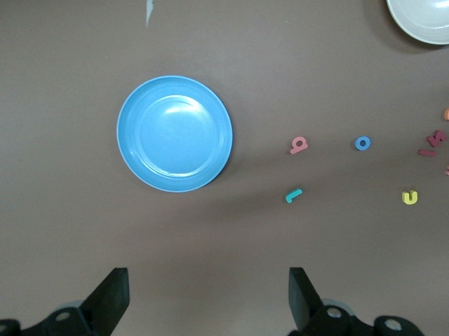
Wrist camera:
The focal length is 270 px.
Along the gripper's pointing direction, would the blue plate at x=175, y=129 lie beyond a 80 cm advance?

No

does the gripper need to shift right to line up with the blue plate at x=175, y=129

No

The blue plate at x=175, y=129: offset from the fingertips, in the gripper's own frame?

Left: 8.0 cm, up: 10.8 cm and forward: 32.3 cm

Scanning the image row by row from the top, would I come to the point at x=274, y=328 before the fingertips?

No

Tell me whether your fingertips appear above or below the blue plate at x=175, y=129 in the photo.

Below

